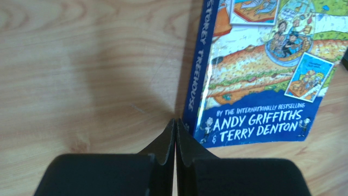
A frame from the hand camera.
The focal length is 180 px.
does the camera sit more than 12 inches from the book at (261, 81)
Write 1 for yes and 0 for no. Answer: 0
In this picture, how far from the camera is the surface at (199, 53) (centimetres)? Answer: 13.0 centimetres
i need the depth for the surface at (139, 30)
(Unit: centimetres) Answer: 11.6 centimetres
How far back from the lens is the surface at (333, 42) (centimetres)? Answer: 14.5 centimetres
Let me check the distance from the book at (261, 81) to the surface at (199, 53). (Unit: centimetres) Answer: 5.6 centimetres
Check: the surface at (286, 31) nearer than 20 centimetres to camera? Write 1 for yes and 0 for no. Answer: 1
